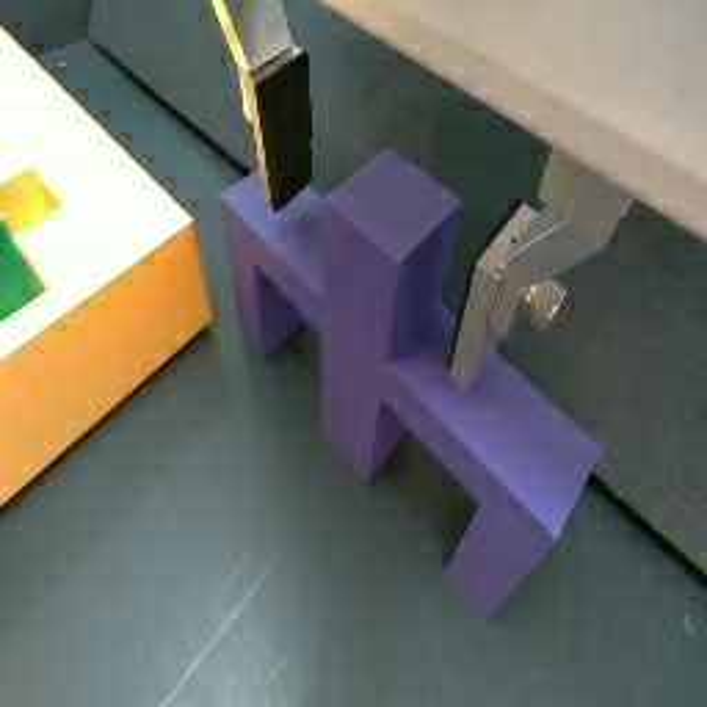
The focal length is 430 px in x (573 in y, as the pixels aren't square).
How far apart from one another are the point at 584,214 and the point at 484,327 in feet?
0.137

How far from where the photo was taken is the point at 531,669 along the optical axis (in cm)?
16.2

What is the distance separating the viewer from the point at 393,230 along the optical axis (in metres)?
0.123

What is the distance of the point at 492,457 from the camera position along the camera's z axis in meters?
0.128

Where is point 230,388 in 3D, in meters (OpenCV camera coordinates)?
(-0.057, 0.013, 0.215)

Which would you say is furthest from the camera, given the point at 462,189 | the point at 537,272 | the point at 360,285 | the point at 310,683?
the point at 462,189

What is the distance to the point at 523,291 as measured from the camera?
0.112m

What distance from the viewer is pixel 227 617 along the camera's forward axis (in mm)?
165

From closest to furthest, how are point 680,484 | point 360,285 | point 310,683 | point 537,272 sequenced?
point 537,272 → point 360,285 → point 310,683 → point 680,484

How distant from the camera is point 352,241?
0.421 ft

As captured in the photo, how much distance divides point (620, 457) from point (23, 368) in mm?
245

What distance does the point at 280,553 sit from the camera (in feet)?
0.583

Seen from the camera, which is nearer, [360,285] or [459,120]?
[360,285]

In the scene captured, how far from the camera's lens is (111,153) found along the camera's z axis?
212 mm

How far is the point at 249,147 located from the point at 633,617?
283 mm

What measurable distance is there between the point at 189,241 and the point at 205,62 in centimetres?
16.4

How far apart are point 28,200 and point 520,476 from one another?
238 mm

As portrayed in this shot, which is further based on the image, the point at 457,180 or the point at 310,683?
the point at 457,180

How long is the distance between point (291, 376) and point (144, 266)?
0.257 feet

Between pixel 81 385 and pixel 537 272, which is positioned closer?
pixel 537 272

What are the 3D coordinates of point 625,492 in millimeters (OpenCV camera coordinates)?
(123, 46, 187)

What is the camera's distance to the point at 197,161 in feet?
0.999

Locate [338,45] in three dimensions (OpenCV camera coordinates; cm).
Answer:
(-0.4, -13.6, 25.3)
